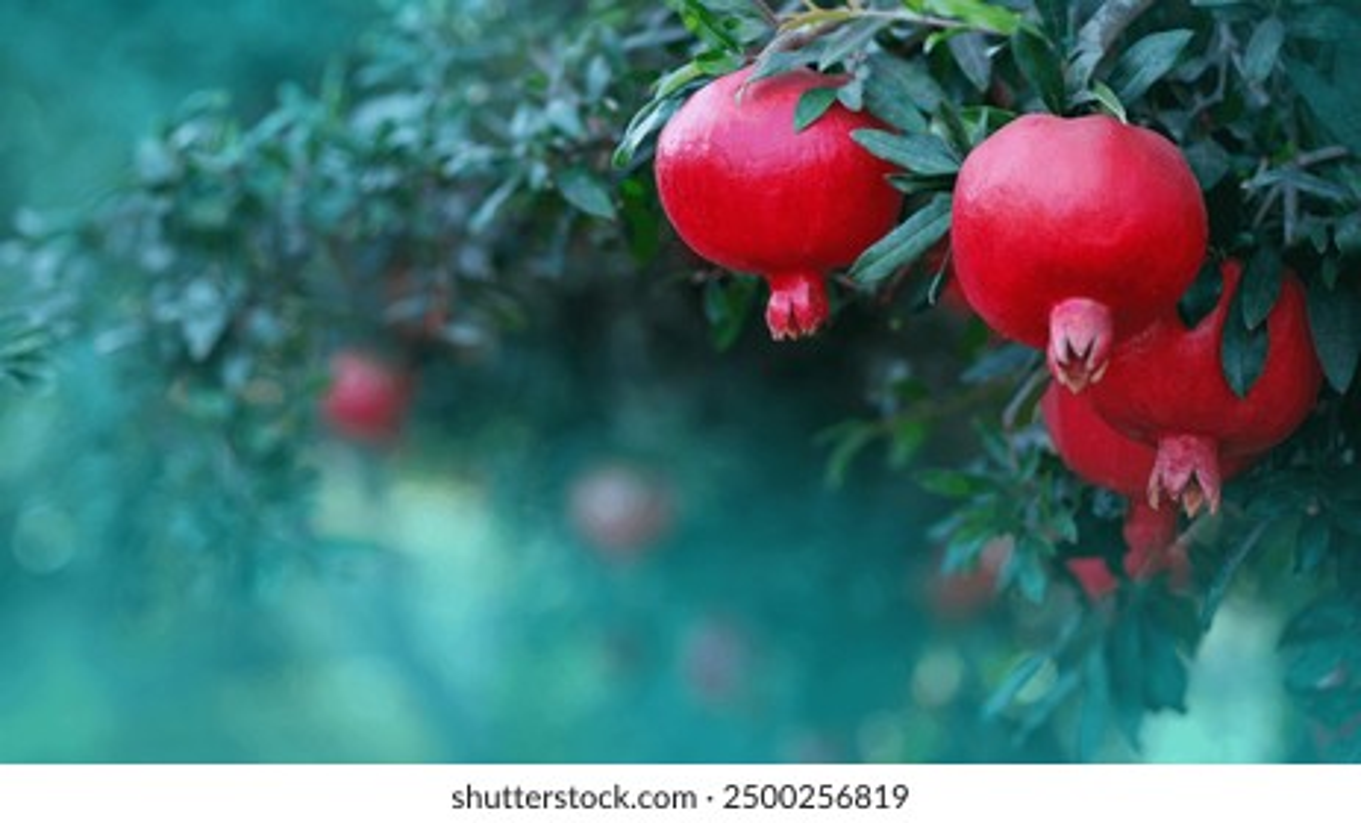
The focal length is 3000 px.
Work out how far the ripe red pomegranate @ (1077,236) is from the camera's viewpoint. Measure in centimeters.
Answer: roughly 101.0 cm
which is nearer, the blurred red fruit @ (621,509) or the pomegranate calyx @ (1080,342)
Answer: the pomegranate calyx
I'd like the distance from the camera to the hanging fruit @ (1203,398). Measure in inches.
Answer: roughly 42.8 in
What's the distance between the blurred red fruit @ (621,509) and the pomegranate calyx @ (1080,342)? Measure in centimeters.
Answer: roughly 136.4 cm
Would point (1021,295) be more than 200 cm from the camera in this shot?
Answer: no
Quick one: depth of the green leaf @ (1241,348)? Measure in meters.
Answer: roughly 1.084 m
